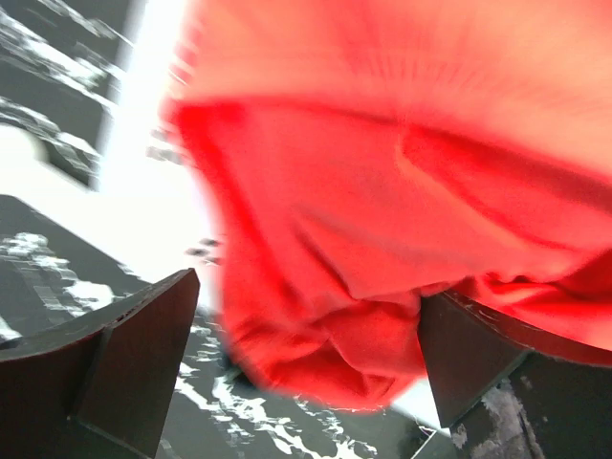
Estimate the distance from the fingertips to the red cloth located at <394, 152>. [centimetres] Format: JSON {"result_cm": 6.5}
